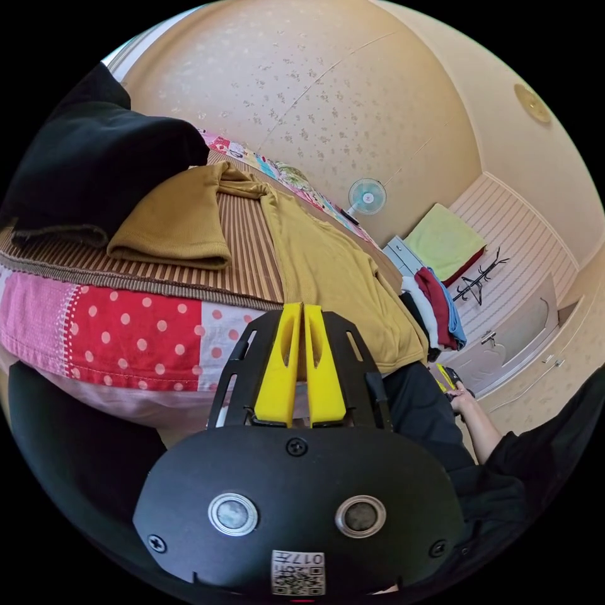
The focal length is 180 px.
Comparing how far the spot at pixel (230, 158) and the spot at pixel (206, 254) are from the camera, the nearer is the spot at pixel (206, 254).
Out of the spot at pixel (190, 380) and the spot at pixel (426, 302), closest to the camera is the spot at pixel (190, 380).
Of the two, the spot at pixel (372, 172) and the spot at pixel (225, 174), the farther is the spot at pixel (372, 172).
